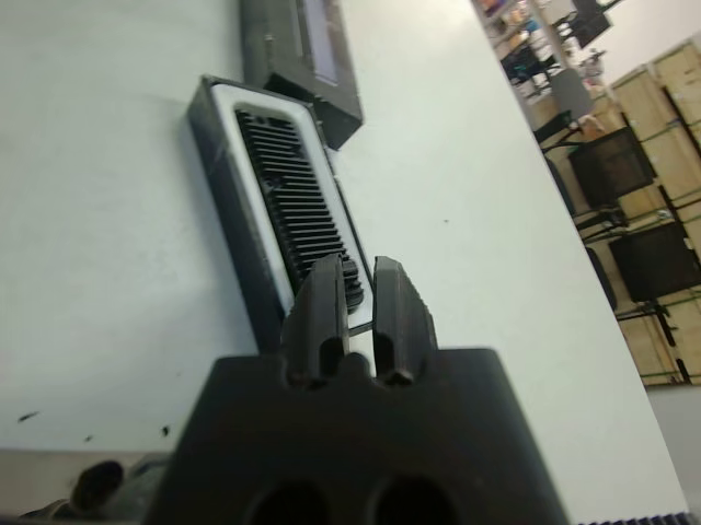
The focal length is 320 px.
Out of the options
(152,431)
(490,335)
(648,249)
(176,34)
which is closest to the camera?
(152,431)

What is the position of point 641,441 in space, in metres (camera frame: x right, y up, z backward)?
(0.344, -0.198, -0.392)

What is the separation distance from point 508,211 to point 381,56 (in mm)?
198

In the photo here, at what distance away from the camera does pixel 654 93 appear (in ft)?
8.01

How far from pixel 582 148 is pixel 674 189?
728 mm

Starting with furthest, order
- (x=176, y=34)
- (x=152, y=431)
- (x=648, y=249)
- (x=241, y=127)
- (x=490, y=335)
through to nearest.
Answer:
(x=648, y=249) > (x=490, y=335) > (x=176, y=34) > (x=241, y=127) > (x=152, y=431)

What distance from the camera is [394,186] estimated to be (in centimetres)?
21.8

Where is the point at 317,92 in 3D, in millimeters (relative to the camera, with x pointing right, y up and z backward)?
(-21, 88, -151)

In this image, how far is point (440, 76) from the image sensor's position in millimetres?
357

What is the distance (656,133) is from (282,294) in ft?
11.25

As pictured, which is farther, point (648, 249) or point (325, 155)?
point (648, 249)

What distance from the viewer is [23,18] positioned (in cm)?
10.0

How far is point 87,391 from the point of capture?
0.08 m

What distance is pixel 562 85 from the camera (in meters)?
2.39

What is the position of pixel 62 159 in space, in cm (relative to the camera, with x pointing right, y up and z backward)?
(-9.1, 3.7, -9.7)

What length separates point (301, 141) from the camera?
14.0 cm

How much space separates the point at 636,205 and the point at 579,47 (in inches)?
87.18

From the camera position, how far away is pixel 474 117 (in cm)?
38.3

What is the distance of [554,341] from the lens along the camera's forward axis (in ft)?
1.02

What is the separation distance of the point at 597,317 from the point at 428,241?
0.36 metres

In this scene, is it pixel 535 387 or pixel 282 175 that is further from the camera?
pixel 535 387

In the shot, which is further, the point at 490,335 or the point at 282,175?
the point at 490,335

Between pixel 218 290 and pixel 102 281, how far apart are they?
0.03 meters
